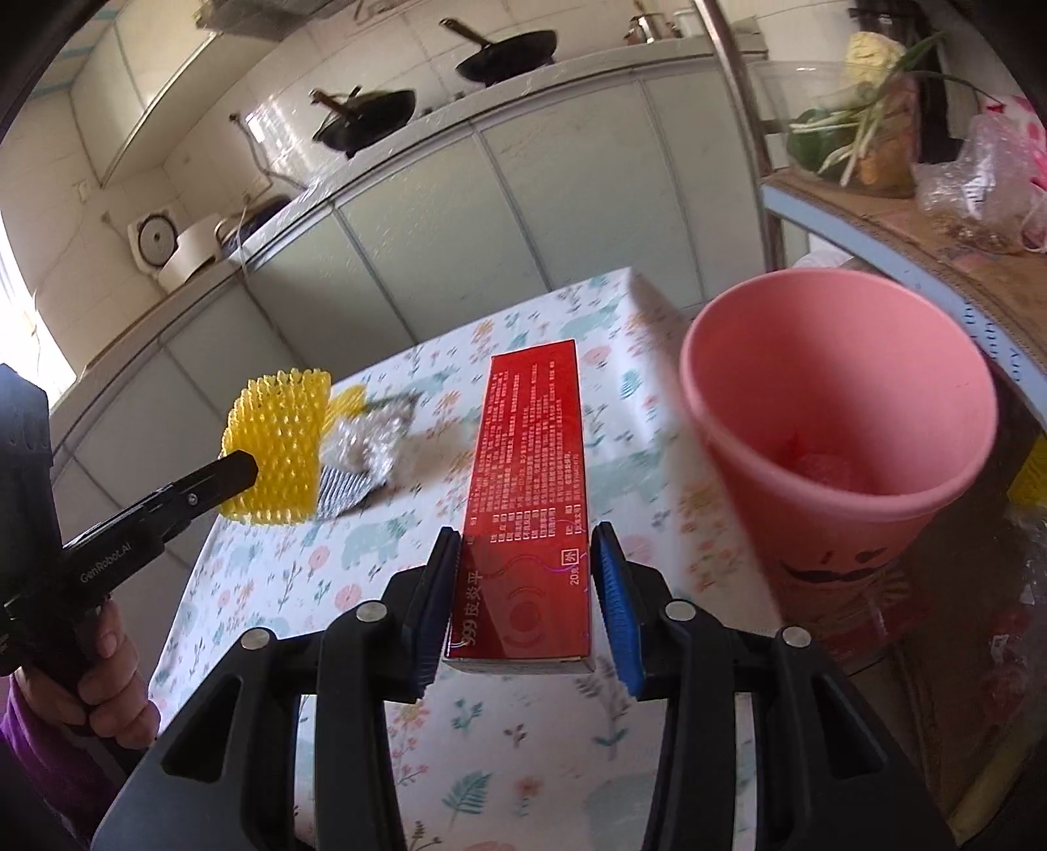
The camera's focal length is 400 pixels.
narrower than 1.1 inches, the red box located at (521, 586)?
no
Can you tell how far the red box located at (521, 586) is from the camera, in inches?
4.2 inches
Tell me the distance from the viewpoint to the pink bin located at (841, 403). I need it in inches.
11.4 inches
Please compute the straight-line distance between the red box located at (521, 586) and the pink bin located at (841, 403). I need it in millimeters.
355 millimeters
